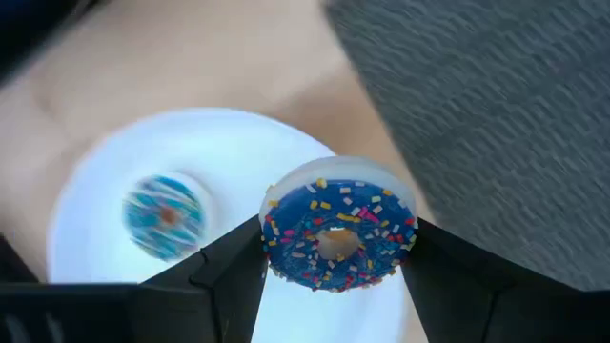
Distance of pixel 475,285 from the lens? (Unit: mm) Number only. 64
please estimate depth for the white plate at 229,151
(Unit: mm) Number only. 150
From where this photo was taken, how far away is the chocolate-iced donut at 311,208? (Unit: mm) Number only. No chocolate-iced donut in view
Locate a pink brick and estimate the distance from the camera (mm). Pink brick not found
